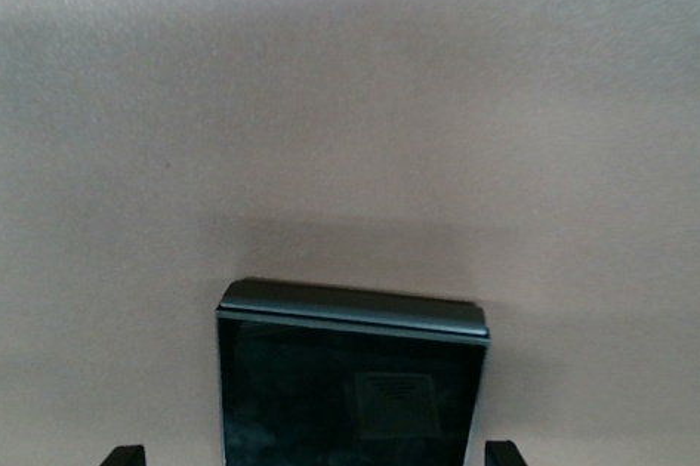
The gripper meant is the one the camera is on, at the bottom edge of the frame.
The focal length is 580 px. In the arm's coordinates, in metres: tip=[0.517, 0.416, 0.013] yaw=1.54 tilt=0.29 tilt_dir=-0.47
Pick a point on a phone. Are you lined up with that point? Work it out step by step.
Phone: pixel (351, 414)
Going straight down, the gripper lands at: (316, 453)
Error right in the image ≈ 0.011 m
Error up in the image ≈ 0.015 m
Image right, in the arm's axes = (cos(yaw), sin(yaw)) = (cos(1.54), sin(1.54)) = (0.031, 1.000)
Image up, in the arm's axes = (-sin(yaw), cos(yaw)) = (-1.000, 0.031)
Move = error right × image right + error up × image up = 0.011 × (0.031, 1.000) + 0.015 × (-1.000, 0.031) = (-0.015, 0.011) m
Target = tip + move = (0.517, 0.416) + (-0.015, 0.011) = (0.502, 0.427) m
Distance to move = √((-0.015)² + 0.011²) = 0.019 m
Lined up (within 0.02 m)? 0.019 < 0.02, so yes
